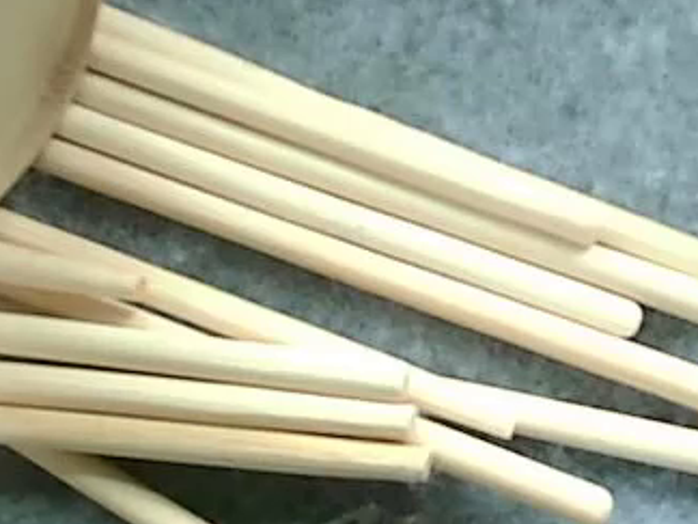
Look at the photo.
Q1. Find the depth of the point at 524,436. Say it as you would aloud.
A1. Thirteen centimetres.

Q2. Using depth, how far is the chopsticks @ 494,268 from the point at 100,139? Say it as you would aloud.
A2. Six centimetres.

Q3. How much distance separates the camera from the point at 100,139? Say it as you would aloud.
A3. Fifteen centimetres.

